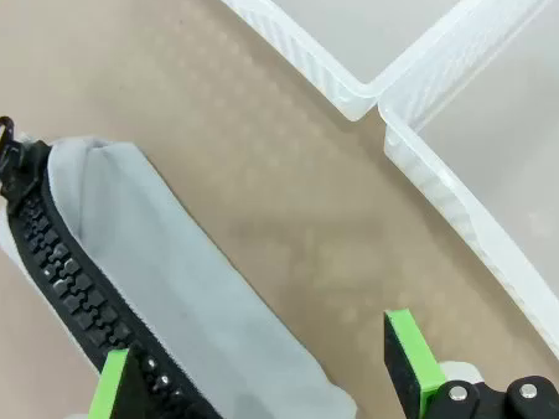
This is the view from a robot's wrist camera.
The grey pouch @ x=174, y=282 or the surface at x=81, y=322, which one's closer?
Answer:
surface at x=81, y=322
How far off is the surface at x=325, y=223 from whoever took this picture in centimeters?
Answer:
24.6
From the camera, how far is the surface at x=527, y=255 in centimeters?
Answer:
23.3
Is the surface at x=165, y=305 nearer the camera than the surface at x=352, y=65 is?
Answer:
Yes
